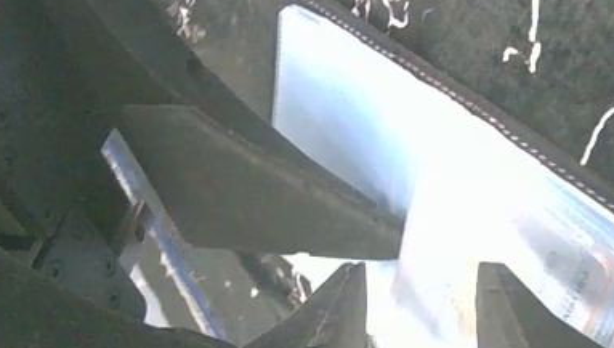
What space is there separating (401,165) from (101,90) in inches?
3.26

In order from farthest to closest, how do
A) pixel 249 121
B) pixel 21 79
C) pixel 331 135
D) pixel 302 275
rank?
pixel 302 275, pixel 331 135, pixel 249 121, pixel 21 79

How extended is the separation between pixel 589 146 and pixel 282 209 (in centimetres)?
9.4

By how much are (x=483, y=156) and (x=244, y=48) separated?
0.454 feet

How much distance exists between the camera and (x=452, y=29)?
0.593 ft

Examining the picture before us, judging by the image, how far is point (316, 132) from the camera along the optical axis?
9.11 inches

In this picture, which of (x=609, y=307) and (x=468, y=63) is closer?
(x=609, y=307)

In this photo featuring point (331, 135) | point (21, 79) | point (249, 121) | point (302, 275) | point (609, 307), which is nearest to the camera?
point (609, 307)

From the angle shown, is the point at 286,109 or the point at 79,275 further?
the point at 286,109

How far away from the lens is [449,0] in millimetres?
179

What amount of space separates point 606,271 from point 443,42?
0.075m

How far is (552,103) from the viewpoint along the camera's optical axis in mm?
158

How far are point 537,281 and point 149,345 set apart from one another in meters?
0.090

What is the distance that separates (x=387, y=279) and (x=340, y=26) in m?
0.079

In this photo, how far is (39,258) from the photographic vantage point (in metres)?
0.180

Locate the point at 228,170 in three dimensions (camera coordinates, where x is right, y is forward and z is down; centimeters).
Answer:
(-2.1, 20.4, -0.1)

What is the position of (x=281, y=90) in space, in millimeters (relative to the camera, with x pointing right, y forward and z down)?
(-8, 243, -28)

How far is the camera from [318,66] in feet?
0.726

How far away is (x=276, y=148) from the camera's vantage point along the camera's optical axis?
0.663 ft

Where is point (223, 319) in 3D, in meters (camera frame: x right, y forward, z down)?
(-0.042, 0.381, 0.078)

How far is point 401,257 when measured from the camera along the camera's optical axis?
0.208 metres

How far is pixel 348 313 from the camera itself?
123 millimetres

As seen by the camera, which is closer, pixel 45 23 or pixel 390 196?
pixel 45 23
